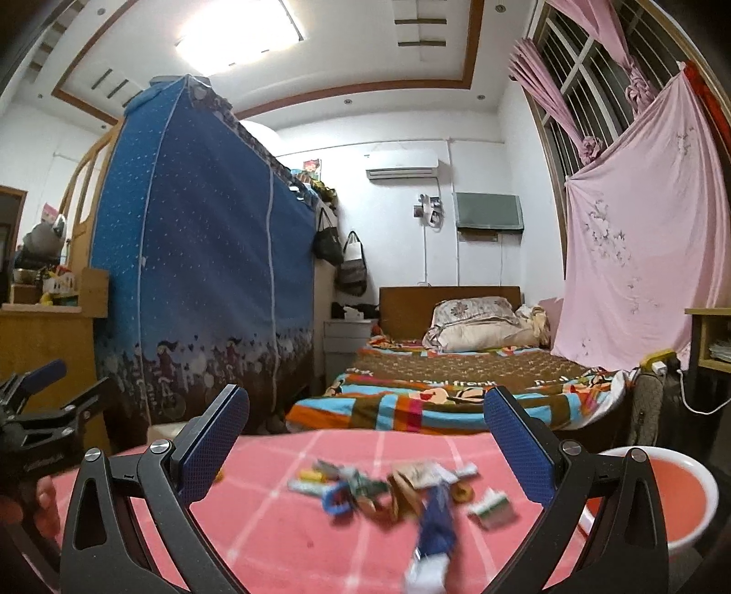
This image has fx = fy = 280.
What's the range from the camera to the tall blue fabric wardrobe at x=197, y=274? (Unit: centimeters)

89.4cm

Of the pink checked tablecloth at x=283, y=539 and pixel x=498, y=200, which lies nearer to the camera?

the pink checked tablecloth at x=283, y=539

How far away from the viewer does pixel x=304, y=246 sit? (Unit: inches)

75.6in

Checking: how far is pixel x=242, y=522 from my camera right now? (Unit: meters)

0.192m

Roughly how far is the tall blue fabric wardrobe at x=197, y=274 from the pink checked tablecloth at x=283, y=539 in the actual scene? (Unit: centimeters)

94.7cm

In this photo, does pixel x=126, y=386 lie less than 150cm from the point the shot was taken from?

yes

